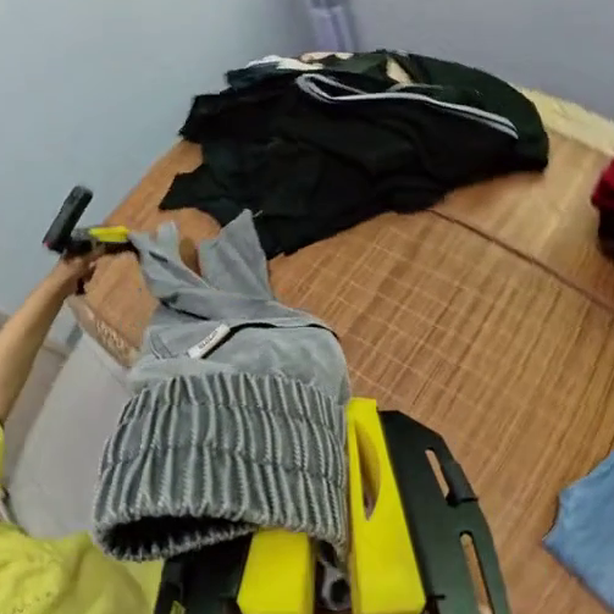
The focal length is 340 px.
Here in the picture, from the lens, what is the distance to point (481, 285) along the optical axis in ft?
2.439

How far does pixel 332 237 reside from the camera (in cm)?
92.9

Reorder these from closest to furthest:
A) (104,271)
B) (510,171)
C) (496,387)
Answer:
(496,387) < (510,171) < (104,271)

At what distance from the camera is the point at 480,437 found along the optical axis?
0.586m

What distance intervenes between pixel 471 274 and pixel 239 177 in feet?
2.584

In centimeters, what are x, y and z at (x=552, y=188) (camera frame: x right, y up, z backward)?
(67.2, 39.2, -83.9)

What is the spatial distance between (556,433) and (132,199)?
66.10 inches

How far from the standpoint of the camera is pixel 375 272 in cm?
83.2

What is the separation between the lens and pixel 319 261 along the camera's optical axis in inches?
35.46

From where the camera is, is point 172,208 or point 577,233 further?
point 172,208

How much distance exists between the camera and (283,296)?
0.879 m

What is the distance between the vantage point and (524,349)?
0.648 metres

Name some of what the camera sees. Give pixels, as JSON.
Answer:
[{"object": "gray pants", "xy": [230, 405]}]

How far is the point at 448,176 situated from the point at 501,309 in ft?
1.235

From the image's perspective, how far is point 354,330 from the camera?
774 millimetres

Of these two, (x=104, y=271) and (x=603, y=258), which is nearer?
(x=603, y=258)

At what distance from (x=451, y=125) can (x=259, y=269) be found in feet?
1.958

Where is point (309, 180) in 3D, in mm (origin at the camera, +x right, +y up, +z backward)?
(2, 357, -967)
